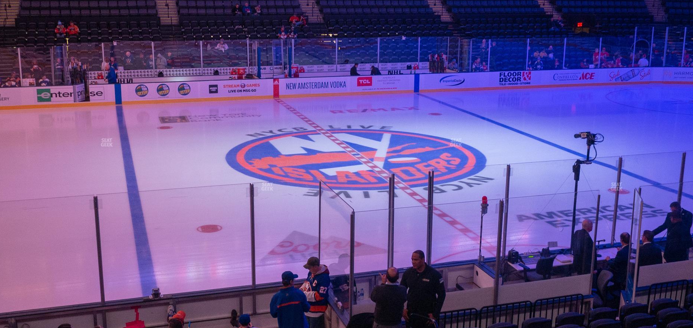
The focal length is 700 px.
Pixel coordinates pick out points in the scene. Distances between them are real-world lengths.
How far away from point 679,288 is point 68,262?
7877 mm

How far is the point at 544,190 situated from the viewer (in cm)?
1040

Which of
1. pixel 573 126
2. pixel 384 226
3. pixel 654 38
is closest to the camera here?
pixel 384 226

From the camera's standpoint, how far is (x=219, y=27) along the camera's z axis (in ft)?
102

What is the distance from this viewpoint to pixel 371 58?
99.2 ft

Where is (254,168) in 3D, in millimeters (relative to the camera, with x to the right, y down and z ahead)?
(-2121, 96, 16145)

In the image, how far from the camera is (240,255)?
9738 mm

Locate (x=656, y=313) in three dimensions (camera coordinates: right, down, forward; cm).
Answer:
(345, 167, 778)

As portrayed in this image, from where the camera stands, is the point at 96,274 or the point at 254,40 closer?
the point at 96,274

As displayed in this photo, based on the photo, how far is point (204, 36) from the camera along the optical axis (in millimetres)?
29912

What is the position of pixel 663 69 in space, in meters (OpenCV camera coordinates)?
(14.88, -4.41, 32.57)

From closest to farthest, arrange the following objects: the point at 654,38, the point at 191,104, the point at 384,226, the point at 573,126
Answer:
1. the point at 384,226
2. the point at 573,126
3. the point at 191,104
4. the point at 654,38

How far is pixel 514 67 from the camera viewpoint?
101 ft

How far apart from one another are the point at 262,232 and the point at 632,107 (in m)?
20.2

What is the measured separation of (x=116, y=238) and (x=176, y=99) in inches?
670

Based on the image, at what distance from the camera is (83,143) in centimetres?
1883

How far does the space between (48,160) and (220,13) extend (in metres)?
16.7

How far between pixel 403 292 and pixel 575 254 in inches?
111

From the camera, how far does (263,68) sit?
2899cm

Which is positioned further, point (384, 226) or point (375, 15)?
point (375, 15)

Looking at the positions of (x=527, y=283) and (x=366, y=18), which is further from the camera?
(x=366, y=18)

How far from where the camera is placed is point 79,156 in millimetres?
17312

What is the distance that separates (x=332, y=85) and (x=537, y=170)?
18.0m
